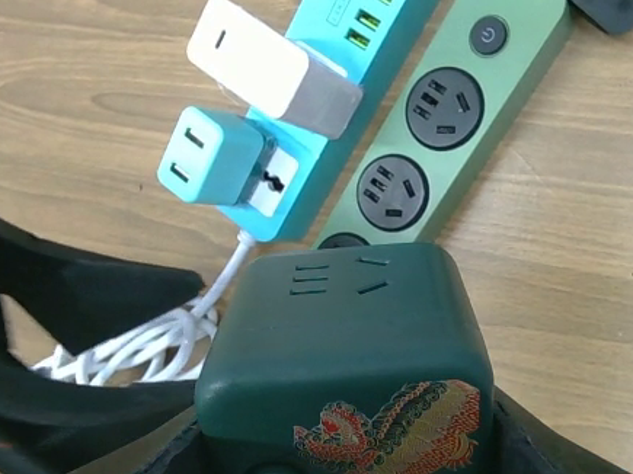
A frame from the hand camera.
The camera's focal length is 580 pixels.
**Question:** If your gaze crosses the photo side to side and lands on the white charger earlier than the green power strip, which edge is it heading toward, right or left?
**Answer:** Right.

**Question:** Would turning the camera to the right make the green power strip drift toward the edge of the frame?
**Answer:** No.

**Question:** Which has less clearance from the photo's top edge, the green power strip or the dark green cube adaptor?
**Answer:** The green power strip.

